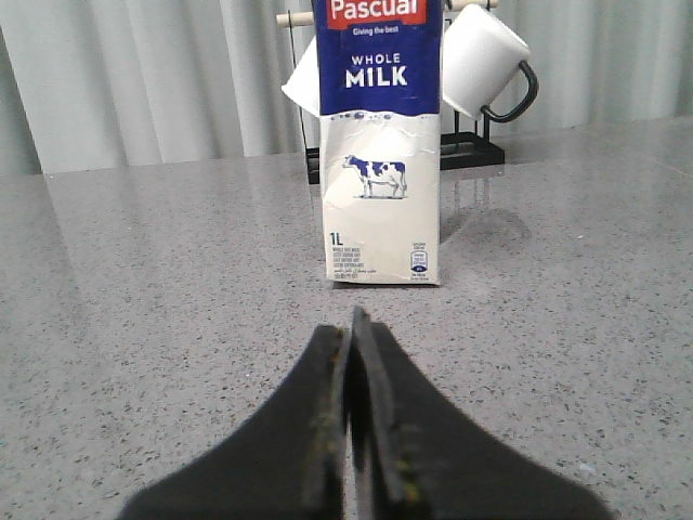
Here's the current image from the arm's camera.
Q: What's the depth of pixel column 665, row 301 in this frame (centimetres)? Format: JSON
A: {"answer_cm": 30.1}
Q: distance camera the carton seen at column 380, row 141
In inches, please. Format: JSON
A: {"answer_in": 12.3}
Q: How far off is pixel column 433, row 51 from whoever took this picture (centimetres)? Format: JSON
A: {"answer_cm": 29.1}
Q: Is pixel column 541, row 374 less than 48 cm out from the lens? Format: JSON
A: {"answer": true}
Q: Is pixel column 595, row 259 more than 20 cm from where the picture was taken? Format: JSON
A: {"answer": true}
